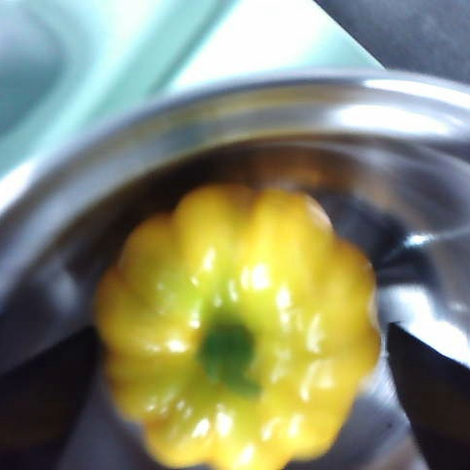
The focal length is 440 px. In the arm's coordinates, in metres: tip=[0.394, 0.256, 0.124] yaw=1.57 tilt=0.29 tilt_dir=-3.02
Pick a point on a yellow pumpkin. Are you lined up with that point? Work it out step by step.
Yellow pumpkin: pixel (239, 323)
Spot straight below the gripper: (244, 339)
Gap right in the picture ≈ -0.001 m
Gap up in the picture ≈ 0.012 m
Picture right, in the arm's axes = (cos(yaw), sin(yaw)) = (cos(1.57), sin(1.57)) = (0.001, 1.000)
Picture up, in the arm's axes = (-sin(yaw), cos(yaw)) = (-1.000, 0.001)
Move = gap right × picture right + gap up × picture up = -0.001 × (0.001, 1.000) + 0.012 × (-1.000, 0.001) = (-0.012, -0.001) m
Goal = tip + move = (0.394, 0.256) + (-0.012, -0.001) = (0.382, 0.255) m
Length of the move = √((-0.012)² + (-0.001)²) = 0.012 m
Lined up (within 0.02 m)? 0.012 < 0.02, so yes
